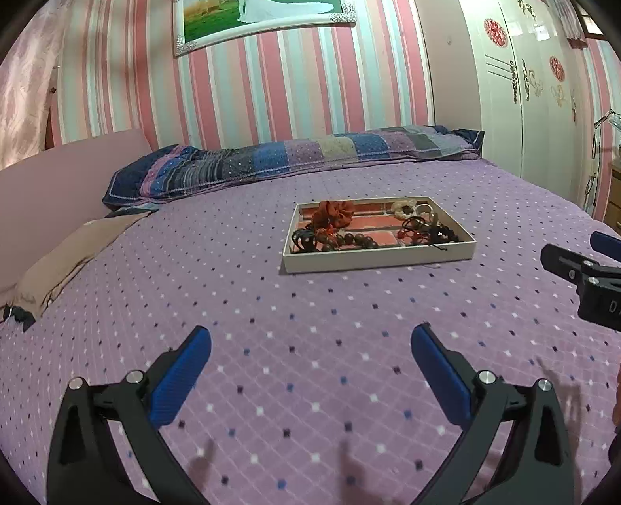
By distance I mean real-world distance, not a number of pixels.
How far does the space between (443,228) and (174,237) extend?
2.213 feet

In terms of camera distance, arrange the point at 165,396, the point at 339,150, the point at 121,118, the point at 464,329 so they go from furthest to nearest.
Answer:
the point at 121,118 → the point at 339,150 → the point at 464,329 → the point at 165,396

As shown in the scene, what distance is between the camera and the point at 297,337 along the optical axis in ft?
0.896

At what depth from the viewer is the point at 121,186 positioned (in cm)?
106.3

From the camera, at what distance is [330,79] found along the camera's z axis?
1412 millimetres

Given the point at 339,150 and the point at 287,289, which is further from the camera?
the point at 339,150

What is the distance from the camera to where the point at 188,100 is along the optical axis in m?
1.405

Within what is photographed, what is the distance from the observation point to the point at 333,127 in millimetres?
1587

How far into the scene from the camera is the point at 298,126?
5.175 feet

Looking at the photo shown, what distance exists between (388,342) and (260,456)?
17.7cm

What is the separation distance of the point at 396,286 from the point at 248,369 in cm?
22.6

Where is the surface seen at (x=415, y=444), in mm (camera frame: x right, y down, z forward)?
(86, 156, 138)

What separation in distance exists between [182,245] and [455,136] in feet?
5.013

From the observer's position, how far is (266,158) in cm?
108.9

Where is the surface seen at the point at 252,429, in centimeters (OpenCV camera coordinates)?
(-5.2, 15.9, 17.3)

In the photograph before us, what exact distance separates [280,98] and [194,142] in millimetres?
726

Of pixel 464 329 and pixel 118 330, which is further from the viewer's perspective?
pixel 118 330

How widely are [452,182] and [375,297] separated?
683 mm

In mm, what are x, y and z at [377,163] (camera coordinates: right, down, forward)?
(319, -425, 1084)

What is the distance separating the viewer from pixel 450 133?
1.258m

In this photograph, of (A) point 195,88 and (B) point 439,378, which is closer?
(B) point 439,378

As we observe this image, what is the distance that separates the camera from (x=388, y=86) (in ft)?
4.681

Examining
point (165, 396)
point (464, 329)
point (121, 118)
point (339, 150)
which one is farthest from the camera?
point (121, 118)
